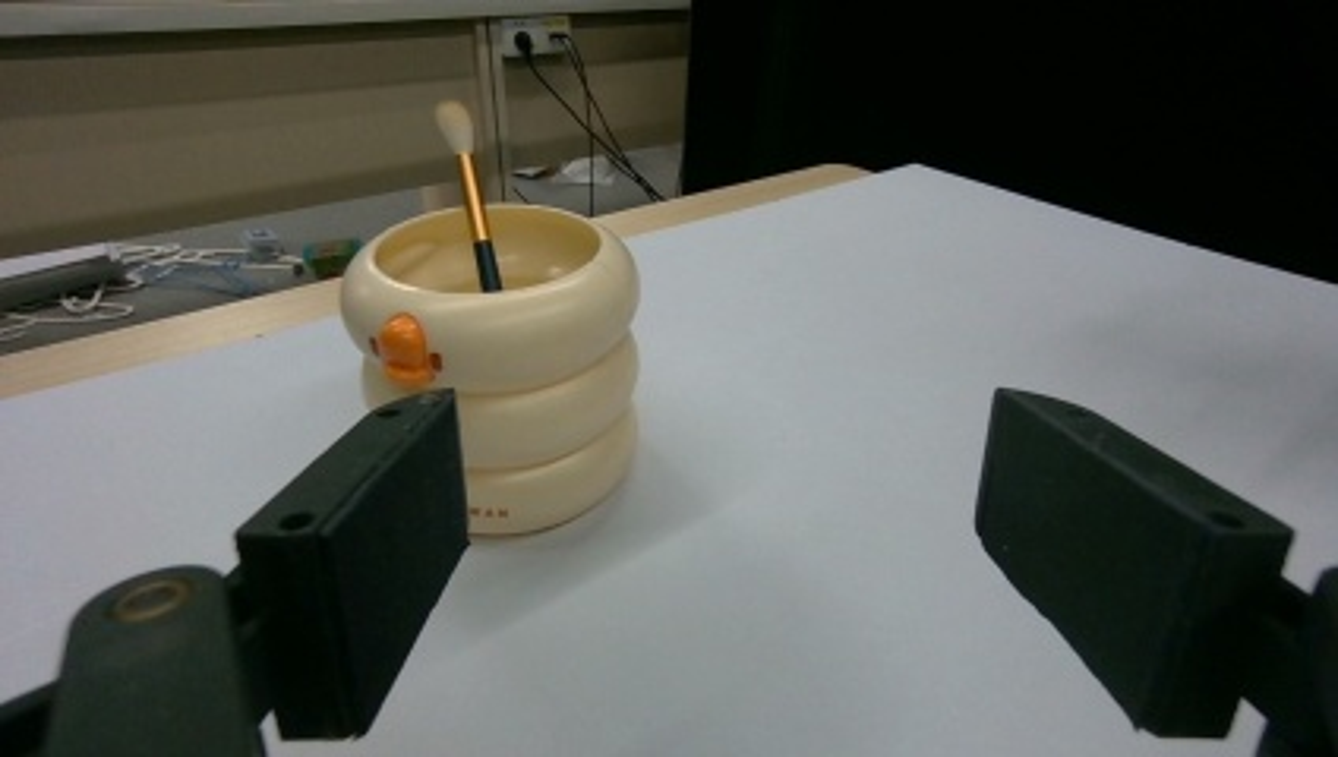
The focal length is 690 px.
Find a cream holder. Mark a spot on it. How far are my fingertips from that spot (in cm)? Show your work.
Where the fingertips would meet: pixel (730, 418), depth ≈ 11.2 cm
Cream holder: pixel (528, 345), depth ≈ 20.6 cm
Ahead = object depth - fingertip depth = 20.6 - 11.2 = 9.4 cm
Right of the fingertips ≈ -5.2 cm
Down from the fingertips ≈ -1.6 cm
Straight-line distance = sqrt(ahead^2 + right^2 + down^2) = sqrt(9.4^2 + (-5.2)^2 + (-1.6)^2) = 10.9 cm
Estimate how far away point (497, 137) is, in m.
1.613
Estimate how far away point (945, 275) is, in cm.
46.6
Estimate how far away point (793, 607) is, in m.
0.232
